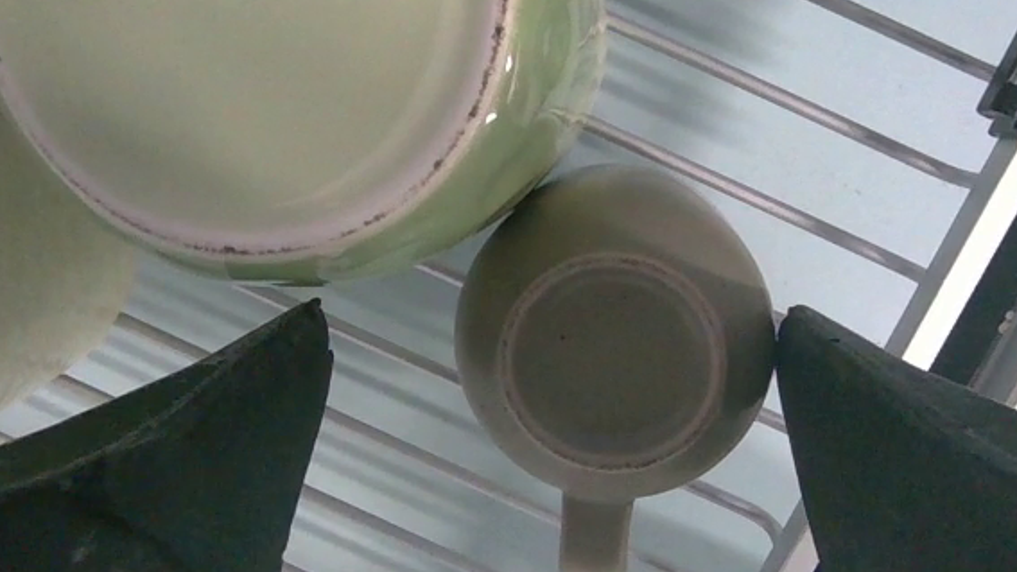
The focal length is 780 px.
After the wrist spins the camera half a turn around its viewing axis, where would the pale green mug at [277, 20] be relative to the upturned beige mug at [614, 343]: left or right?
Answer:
right
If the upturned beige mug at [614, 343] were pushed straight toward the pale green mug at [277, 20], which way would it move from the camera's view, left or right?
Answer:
left
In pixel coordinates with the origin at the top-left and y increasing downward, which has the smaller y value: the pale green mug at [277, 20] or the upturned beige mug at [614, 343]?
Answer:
the pale green mug
